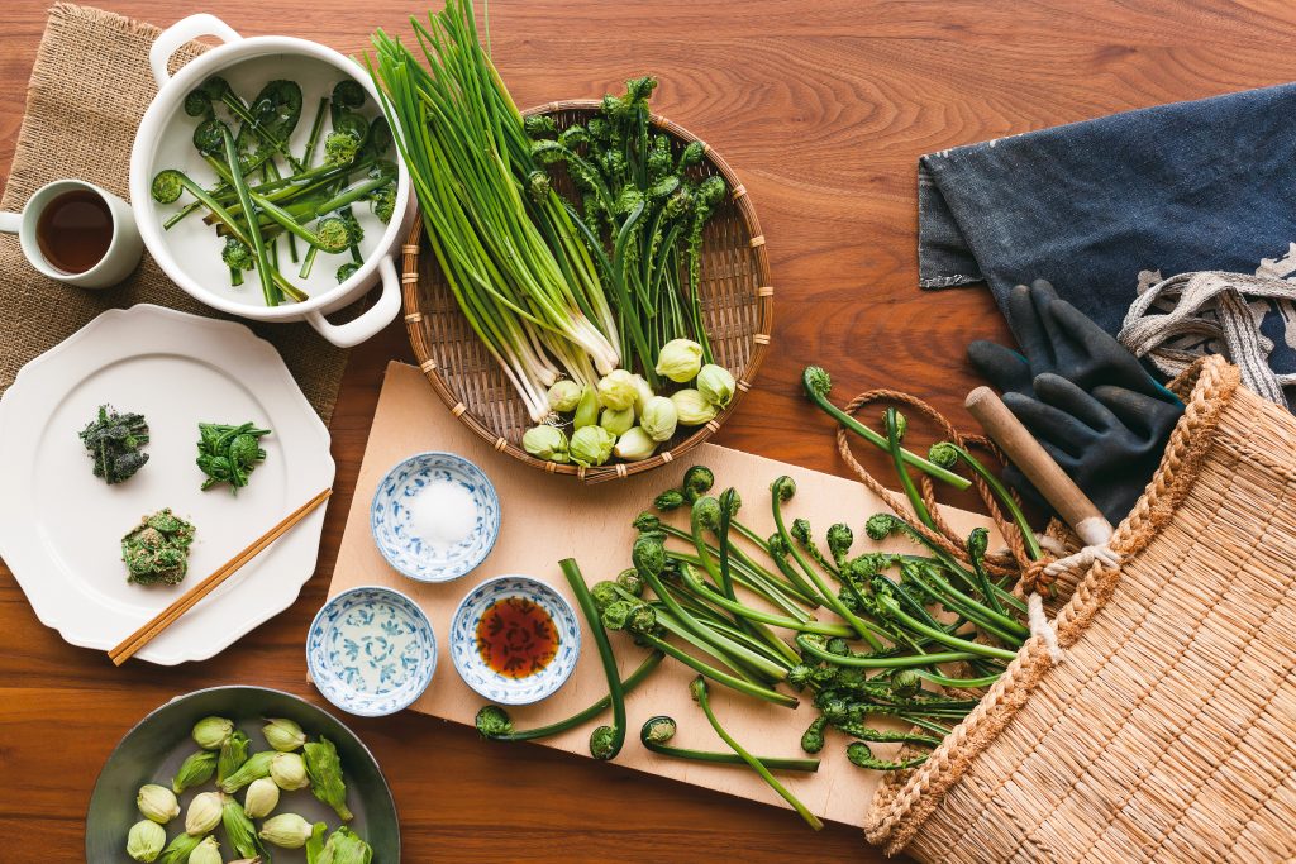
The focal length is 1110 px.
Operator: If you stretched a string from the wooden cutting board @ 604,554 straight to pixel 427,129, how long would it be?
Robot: My estimate is 0.353 metres.
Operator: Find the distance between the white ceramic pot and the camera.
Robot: The camera is 0.834 metres from the white ceramic pot.
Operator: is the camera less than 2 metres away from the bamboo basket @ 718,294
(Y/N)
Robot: Y
